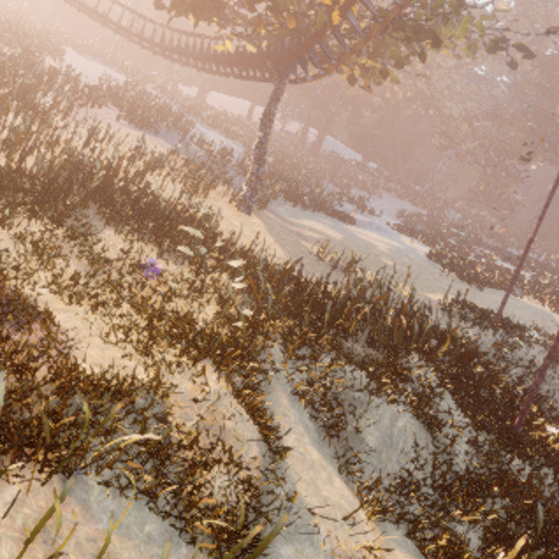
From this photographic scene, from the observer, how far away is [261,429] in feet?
32.4

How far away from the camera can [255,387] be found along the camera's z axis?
35.1 feet

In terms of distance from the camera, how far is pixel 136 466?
24.4ft

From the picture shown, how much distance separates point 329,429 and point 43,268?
21.9 feet

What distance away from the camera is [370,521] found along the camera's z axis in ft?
36.0

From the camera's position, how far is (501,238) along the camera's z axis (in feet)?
207

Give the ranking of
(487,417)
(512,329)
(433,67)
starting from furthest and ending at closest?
1. (433,67)
2. (512,329)
3. (487,417)

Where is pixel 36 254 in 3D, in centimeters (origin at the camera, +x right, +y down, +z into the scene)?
(-501, -51, 1099)

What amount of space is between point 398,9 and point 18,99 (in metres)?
14.1

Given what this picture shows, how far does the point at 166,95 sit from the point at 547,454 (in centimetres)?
4231

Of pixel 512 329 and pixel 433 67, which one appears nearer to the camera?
pixel 512 329

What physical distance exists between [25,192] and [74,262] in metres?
2.34

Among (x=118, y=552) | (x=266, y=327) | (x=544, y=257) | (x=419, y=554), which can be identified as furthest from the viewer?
(x=544, y=257)

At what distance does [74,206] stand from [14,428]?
891 cm

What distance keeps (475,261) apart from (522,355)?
19.2 meters

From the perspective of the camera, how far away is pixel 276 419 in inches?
452

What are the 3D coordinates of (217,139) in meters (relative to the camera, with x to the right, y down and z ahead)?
(-5.14, -11.45, 44.52)

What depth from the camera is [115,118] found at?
27897mm

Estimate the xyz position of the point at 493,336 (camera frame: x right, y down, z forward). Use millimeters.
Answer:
(7423, 1764, 22762)

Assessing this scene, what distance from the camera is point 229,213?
24.2m

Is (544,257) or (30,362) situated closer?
(30,362)

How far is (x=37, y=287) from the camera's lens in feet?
34.4

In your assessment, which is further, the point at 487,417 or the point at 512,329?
the point at 512,329
